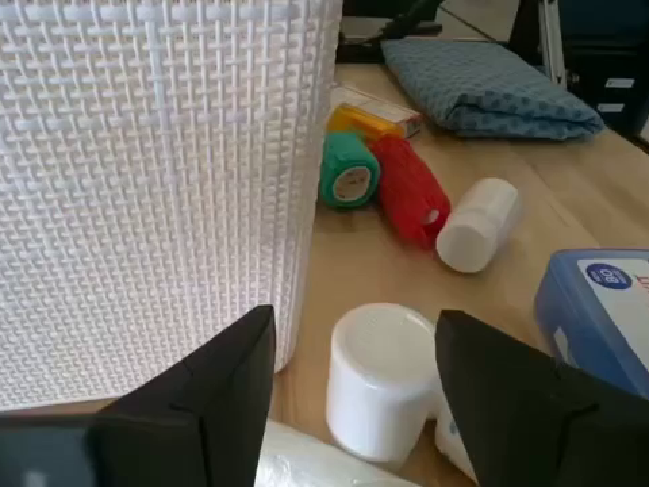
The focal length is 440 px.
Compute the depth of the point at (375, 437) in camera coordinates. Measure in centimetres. 16.3
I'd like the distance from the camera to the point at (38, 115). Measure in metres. 0.114
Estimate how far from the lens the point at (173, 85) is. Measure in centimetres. 11.8
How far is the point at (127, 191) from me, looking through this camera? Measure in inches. 5.3
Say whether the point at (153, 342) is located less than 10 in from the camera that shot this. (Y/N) Y
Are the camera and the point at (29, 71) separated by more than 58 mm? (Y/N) Y
